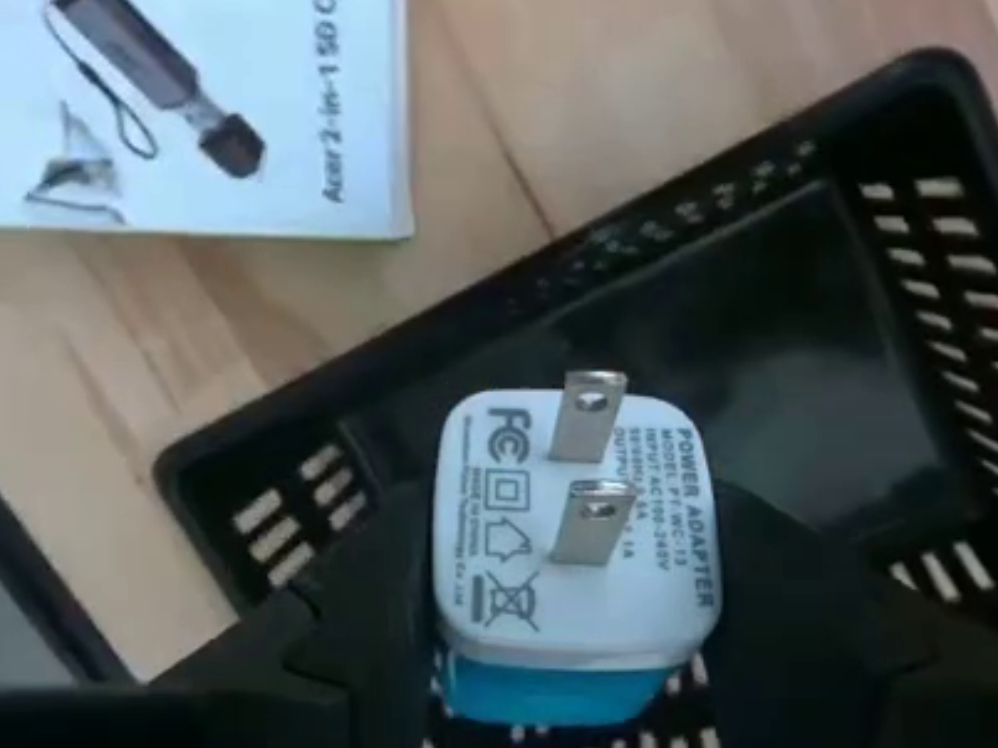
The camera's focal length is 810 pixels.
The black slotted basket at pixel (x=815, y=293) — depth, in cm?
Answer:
18.8 centimetres
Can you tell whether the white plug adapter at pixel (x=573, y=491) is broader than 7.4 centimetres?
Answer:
no
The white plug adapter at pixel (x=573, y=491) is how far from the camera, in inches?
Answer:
3.5 inches
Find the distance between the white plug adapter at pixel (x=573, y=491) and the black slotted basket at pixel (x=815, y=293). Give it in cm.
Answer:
12.4 centimetres
